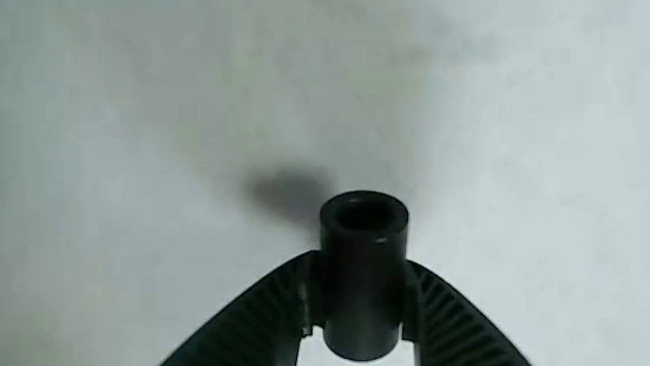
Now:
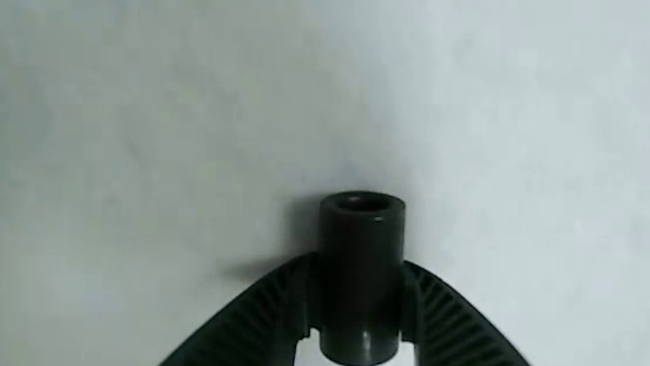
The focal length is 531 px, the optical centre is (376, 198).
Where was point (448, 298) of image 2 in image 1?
on the gripper
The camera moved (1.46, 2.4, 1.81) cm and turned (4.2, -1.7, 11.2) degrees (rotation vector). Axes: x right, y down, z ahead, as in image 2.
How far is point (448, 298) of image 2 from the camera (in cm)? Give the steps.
In image 1: it moves with the camera, so can't triangulate
Estimated depth ≈ 11.5 cm
